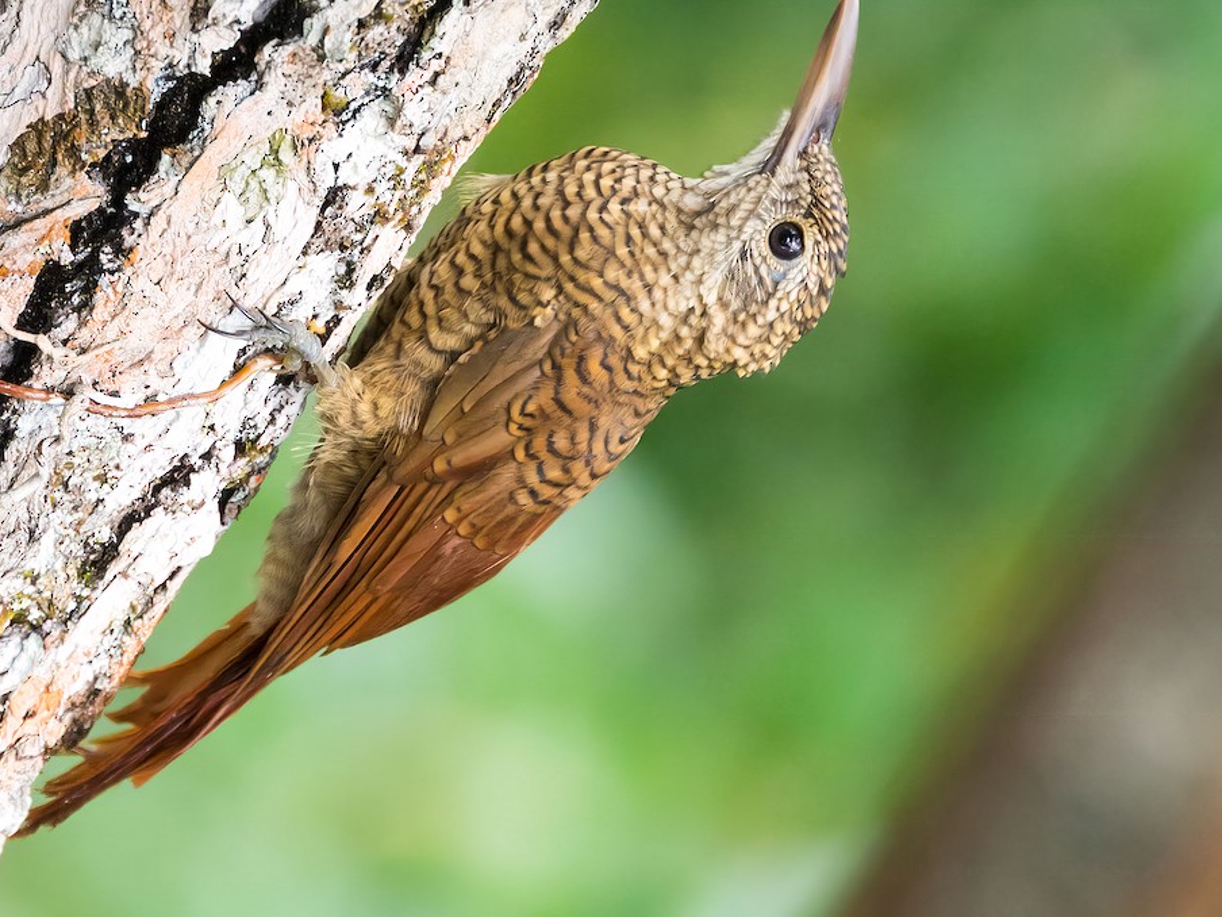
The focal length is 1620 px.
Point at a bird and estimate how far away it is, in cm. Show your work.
Pixel: (504, 396)
Opposite edges: (18, 832), (856, 33)
Span in pixels = sqrt((856 - 18)^2 + (832 - 33)^2) = 1158 px
Real span ≈ 22.5 cm
Depth = focal length * real span / span in pixels = 1620 * 22.5 / 1158 = 31.5 cm
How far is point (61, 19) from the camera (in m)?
0.24
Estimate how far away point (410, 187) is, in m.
0.27
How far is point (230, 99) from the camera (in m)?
0.24
